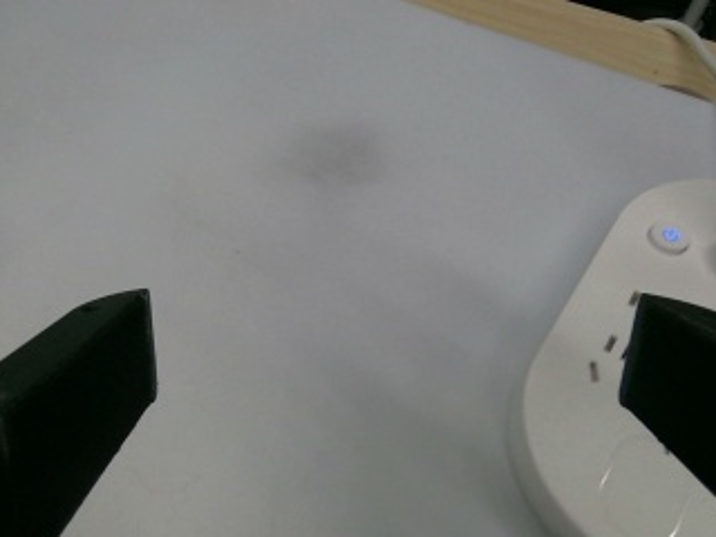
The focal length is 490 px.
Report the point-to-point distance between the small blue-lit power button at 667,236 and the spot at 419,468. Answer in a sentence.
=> The straight-line distance between the small blue-lit power button at 667,236 and the spot at 419,468 is 14.5cm.
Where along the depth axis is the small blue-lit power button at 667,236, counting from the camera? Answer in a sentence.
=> The camera depth at the small blue-lit power button at 667,236 is 21.4cm.
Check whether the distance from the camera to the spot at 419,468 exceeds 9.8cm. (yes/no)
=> yes
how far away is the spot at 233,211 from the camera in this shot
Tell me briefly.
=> The spot at 233,211 sits 27.9cm from the camera.
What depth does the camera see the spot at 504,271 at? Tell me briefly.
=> The spot at 504,271 is at a depth of 24.5cm.
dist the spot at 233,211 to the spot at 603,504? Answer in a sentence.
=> The Euclidean distance from the spot at 233,211 to the spot at 603,504 measures 22.1cm.
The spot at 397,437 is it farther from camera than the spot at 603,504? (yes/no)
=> yes
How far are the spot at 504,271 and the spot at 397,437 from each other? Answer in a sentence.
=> A straight line from the spot at 504,271 to the spot at 397,437 would be 9.8cm long.
